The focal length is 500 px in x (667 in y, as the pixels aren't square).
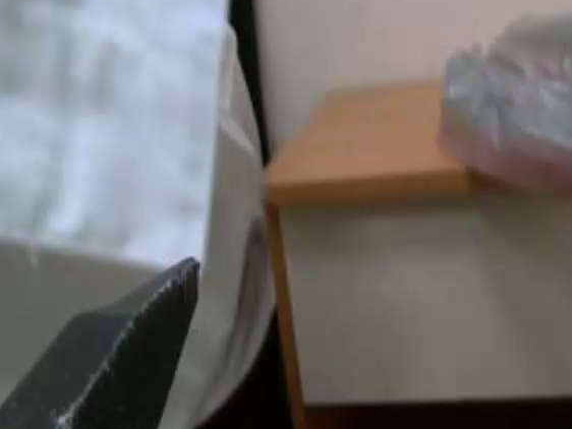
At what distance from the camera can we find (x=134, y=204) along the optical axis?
14.6 cm

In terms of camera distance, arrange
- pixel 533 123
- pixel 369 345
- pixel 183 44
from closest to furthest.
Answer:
1. pixel 183 44
2. pixel 533 123
3. pixel 369 345

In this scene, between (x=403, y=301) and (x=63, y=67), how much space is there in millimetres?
302

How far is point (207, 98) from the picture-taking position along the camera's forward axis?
14.5 centimetres

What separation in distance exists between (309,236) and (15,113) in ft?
0.889

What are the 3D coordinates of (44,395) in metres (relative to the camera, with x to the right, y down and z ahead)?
(-0.036, 0.020, 0.078)

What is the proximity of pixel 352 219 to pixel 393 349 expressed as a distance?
93mm

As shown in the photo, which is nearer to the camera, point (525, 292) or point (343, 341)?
point (525, 292)

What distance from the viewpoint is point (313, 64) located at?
0.691 meters

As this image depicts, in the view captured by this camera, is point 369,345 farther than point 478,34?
No

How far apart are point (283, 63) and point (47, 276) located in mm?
578

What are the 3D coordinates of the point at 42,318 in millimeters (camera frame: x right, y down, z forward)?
(-78, 26, 171)

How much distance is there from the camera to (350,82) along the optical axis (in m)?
0.685

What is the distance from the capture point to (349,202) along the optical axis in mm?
373

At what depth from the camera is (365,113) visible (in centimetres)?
54.3

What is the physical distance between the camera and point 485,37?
2.047ft

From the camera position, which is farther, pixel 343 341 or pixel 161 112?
pixel 343 341

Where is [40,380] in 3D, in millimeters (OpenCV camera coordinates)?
(-38, 20, 82)

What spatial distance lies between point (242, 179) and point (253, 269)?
0.071m

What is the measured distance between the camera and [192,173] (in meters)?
0.146

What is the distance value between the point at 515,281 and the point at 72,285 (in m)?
0.317

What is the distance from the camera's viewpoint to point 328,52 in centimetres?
68.3

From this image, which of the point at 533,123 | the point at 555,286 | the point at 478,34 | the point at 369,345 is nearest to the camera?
the point at 533,123
